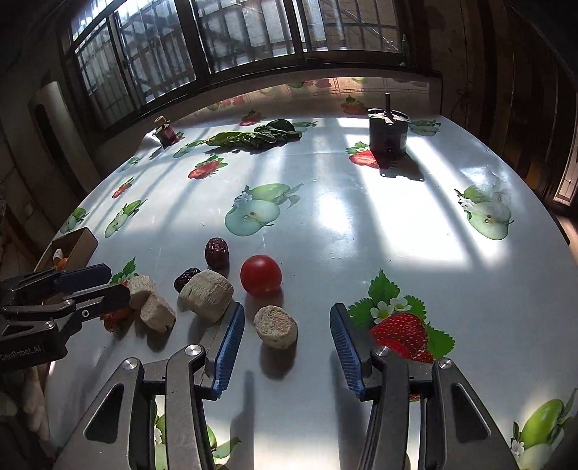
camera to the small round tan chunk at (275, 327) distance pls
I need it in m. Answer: 0.124 metres or so.
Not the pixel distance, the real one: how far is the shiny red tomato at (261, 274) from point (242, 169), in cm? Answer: Around 21.4 centimetres.
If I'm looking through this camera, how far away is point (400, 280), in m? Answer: 0.151 metres.
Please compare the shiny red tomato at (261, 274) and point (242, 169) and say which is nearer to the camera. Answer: The shiny red tomato at (261, 274) is nearer the lens.
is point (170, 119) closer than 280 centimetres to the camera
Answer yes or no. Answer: Yes.
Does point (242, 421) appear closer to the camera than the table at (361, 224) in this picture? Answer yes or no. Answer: Yes.
